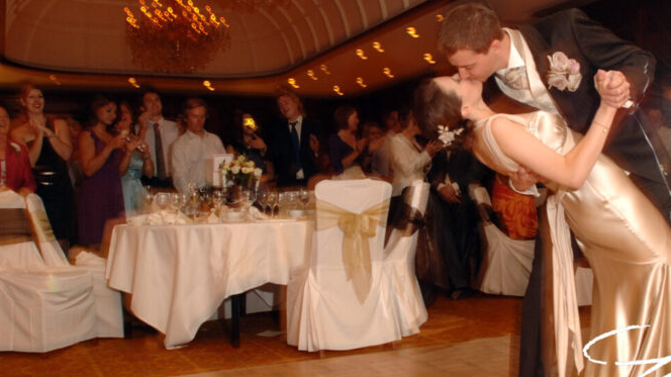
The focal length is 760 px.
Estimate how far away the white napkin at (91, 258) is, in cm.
519.7
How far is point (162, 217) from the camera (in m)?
4.738
